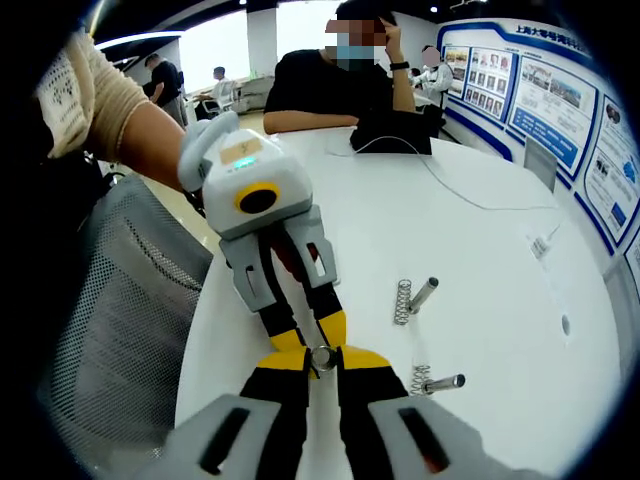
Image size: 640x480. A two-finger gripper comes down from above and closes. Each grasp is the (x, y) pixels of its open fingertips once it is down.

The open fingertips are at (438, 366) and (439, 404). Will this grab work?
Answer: Yes

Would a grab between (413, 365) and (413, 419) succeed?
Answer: No

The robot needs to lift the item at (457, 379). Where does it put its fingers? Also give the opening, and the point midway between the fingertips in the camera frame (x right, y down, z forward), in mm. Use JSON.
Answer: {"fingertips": [[439, 368], [441, 402]], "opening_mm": 33, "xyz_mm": [103, 123, 135]}

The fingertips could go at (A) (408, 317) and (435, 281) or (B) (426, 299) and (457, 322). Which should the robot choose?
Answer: A

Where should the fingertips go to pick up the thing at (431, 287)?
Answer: [[404, 284], [437, 308]]

